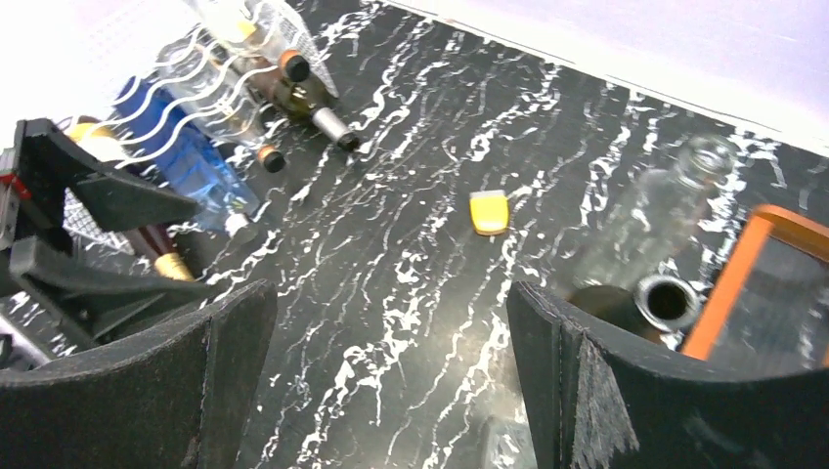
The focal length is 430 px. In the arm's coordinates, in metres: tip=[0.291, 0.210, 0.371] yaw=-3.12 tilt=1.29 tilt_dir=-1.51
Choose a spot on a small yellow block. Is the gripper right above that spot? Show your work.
Small yellow block: pixel (488, 200)
Going straight down, the gripper lands at: (451, 382)
Offset right in the image ≈ 0.058 m
Offset up in the image ≈ 0.209 m
Image right, in the arm's axes = (cos(yaw), sin(yaw)) = (cos(-3.12), sin(-3.12)) = (-1.000, -0.022)
Image up, in the arm's axes = (-sin(yaw), cos(yaw)) = (0.022, -1.000)
Move = offset right × image right + offset up × image up = 0.058 × (-1.000, -0.022) + 0.209 × (0.022, -1.000) = (-0.053, -0.210) m
Goal = tip + move = (0.291, 0.210) + (-0.053, -0.210) = (0.238, 0.000) m
Length of the move = √((-0.053)² + (-0.210)²) = 0.217 m
Lined up (within 0.02 m)? 0.217 ≥ 0.02, so no
